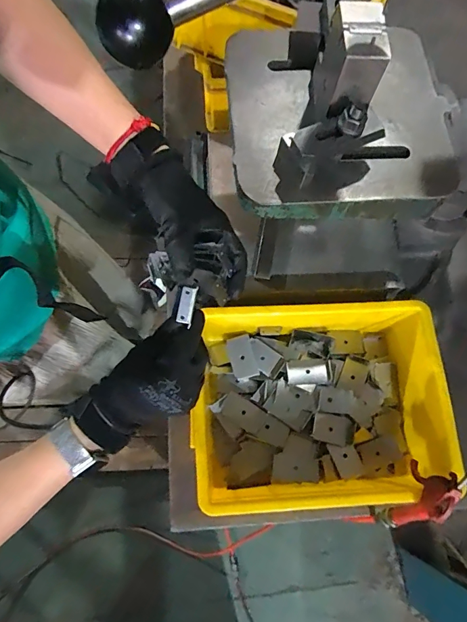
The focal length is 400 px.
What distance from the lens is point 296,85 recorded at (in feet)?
1.550

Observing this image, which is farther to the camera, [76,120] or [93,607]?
[93,607]

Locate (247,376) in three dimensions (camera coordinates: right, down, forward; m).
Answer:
(0.021, 0.101, 0.611)

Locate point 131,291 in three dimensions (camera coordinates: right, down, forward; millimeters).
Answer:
(-251, -49, 979)

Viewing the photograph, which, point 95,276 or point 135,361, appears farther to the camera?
point 95,276

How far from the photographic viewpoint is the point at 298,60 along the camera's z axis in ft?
1.584

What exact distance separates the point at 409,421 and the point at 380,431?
0.151 feet

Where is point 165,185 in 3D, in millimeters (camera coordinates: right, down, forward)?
(-64, -118, 374)

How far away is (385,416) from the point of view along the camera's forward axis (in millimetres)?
619

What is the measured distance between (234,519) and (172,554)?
31.89 inches

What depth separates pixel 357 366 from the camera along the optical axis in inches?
24.93

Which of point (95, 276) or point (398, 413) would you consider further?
point (95, 276)

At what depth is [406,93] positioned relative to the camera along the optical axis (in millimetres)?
479

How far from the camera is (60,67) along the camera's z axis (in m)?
0.338

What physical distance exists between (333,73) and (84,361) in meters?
0.562

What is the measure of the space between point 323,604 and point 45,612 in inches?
31.64

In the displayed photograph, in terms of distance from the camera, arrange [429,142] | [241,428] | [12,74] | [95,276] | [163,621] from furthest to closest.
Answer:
[163,621] > [95,276] > [241,428] > [429,142] > [12,74]

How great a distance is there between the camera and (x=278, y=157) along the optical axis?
42.2 cm

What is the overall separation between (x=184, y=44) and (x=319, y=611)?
1443 millimetres

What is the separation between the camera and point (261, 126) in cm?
45.3

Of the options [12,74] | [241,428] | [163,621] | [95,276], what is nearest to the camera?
[12,74]

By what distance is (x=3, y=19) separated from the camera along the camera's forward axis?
0.315 metres

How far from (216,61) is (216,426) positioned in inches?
23.49
